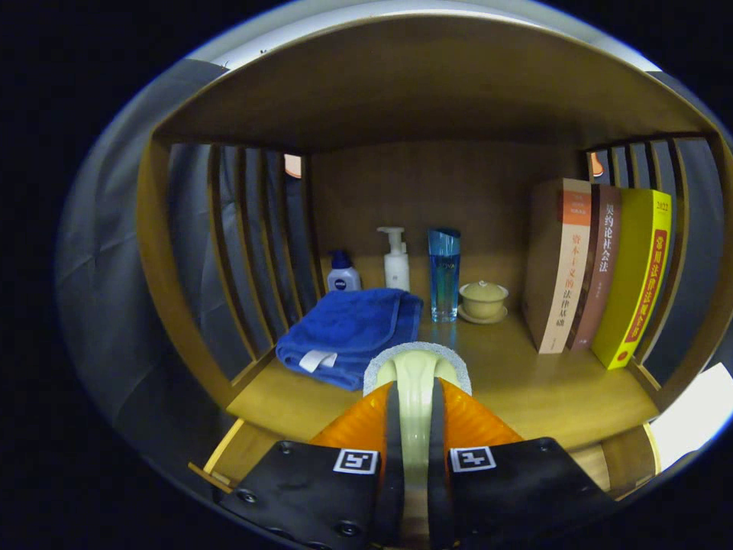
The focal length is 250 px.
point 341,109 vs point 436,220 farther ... point 436,220
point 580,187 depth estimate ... 20.3 cm
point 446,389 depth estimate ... 11.9 cm
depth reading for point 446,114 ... 27.0 cm
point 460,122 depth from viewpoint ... 29.8 cm
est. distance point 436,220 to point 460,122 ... 21.5 cm
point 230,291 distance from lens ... 30.4 cm
